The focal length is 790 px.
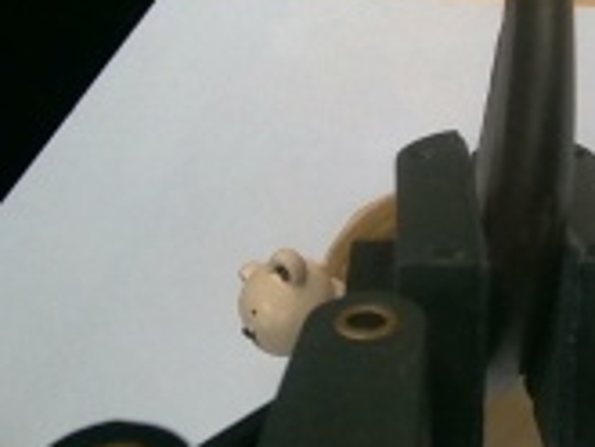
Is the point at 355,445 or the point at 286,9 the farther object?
the point at 286,9

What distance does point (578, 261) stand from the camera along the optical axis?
77mm

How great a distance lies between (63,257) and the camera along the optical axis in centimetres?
47.3

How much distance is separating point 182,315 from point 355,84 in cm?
14.1

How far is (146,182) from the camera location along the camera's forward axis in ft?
1.522

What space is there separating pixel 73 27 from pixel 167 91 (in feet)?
2.443

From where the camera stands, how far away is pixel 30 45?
1.142 metres

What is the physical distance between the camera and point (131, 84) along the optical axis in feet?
1.750

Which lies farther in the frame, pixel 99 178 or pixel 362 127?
pixel 99 178

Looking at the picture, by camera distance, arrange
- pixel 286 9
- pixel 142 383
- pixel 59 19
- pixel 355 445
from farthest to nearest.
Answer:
pixel 59 19 > pixel 286 9 > pixel 142 383 > pixel 355 445

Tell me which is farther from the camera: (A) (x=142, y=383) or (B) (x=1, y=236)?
(B) (x=1, y=236)

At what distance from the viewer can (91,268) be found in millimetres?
451

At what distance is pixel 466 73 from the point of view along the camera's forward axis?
353mm

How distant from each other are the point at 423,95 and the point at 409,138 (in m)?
0.024

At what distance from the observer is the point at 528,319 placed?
85mm

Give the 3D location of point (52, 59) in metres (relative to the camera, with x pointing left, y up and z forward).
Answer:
(0.344, 0.237, 1.165)

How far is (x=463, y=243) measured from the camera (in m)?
0.080

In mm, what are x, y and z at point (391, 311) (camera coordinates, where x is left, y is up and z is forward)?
(-9, -8, 75)

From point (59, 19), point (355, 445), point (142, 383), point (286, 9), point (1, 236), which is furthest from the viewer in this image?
point (59, 19)

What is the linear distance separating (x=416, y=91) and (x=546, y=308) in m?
0.294

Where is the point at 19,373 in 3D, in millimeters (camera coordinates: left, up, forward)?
(142, -77, 441)

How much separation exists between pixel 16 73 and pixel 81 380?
0.832 m
